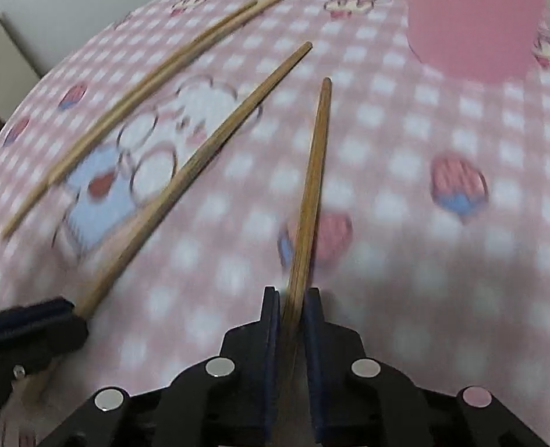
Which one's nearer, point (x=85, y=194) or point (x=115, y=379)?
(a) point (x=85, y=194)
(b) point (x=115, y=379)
b
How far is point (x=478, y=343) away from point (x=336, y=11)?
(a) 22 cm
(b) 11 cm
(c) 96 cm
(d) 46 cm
a
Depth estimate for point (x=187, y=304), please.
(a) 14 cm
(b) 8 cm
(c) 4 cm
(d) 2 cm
a
